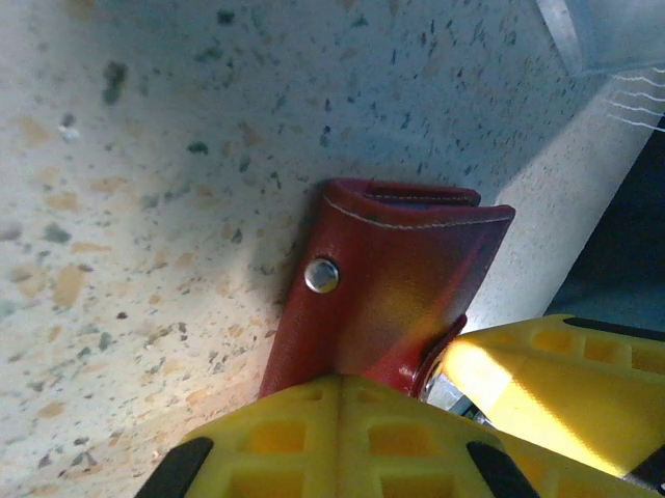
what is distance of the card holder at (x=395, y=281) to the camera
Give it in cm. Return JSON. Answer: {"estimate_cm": 8.5}
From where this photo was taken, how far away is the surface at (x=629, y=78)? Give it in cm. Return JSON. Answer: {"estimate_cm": 24.0}
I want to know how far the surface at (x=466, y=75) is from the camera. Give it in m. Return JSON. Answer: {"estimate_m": 0.095}
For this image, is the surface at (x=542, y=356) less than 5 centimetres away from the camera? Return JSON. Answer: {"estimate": false}
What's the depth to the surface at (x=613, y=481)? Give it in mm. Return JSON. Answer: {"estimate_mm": 76}
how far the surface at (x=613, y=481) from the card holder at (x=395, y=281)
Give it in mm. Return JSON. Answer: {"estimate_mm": 56}
